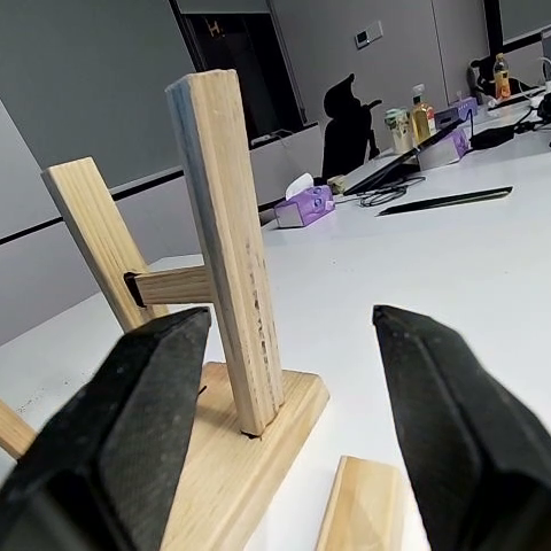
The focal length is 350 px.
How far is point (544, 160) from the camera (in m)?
0.63
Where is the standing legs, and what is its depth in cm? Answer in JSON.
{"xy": [230, 247], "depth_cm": 18.5}
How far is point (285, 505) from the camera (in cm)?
21.2
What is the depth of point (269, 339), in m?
0.23
